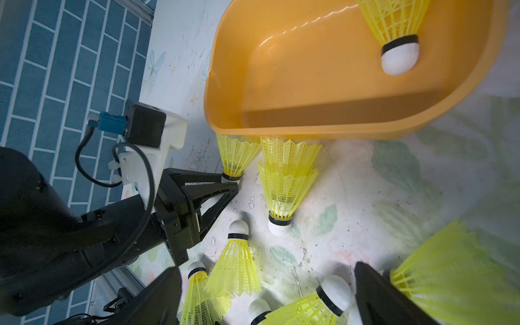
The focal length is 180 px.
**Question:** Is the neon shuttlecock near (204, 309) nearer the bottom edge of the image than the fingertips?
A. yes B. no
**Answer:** A. yes

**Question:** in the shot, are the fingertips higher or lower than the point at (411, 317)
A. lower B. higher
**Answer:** B. higher

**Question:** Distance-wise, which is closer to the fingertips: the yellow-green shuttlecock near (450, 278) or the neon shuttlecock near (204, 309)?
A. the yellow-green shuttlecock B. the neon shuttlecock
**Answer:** A. the yellow-green shuttlecock

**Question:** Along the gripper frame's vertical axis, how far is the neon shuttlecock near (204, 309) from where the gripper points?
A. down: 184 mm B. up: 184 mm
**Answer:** A. down: 184 mm

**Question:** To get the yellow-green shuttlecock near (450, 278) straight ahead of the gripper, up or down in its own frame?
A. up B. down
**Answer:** B. down

